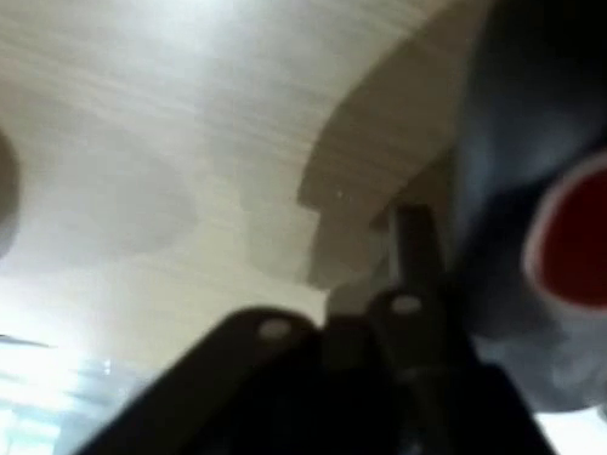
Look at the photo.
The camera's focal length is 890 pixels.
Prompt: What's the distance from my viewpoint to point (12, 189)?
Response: 29.6 centimeters.

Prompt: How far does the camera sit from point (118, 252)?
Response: 33.3 centimeters.

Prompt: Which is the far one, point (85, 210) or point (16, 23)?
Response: Point (85, 210).

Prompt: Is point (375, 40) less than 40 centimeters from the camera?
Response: Yes.

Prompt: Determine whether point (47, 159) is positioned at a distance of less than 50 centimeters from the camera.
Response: Yes.

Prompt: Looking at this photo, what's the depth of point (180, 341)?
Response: 42.2 centimeters.

